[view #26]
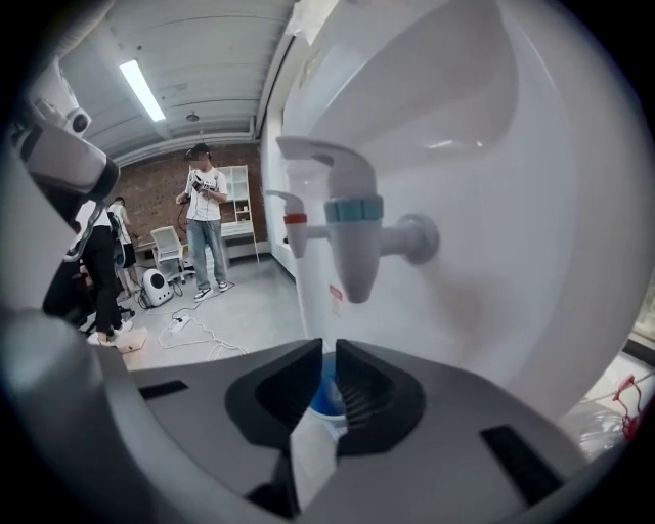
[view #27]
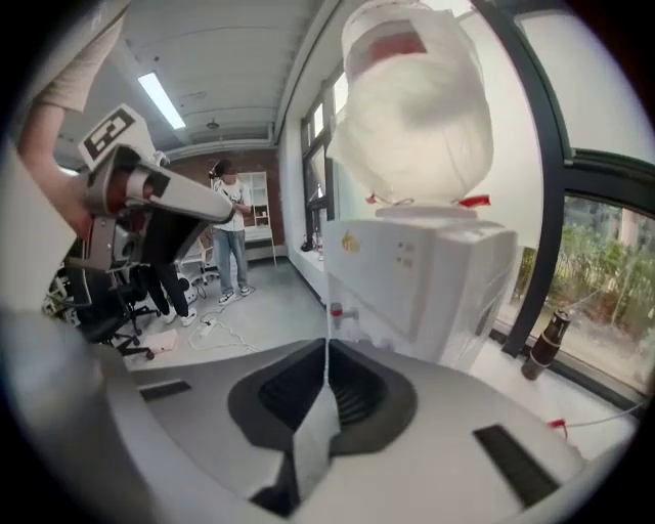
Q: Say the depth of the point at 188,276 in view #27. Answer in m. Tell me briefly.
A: 2.24 m or so.
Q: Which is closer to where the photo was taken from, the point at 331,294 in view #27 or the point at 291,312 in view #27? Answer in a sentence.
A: The point at 331,294 in view #27 is nearer.
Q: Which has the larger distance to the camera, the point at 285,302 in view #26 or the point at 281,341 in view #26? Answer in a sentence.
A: I'd go with the point at 285,302 in view #26.
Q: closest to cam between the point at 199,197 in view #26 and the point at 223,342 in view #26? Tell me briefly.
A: Looks like the point at 223,342 in view #26.
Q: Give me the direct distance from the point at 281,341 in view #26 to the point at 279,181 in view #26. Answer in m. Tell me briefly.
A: roughly 2.26 m
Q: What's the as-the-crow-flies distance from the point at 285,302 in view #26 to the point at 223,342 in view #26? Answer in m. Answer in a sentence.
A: That's roughly 0.65 m.
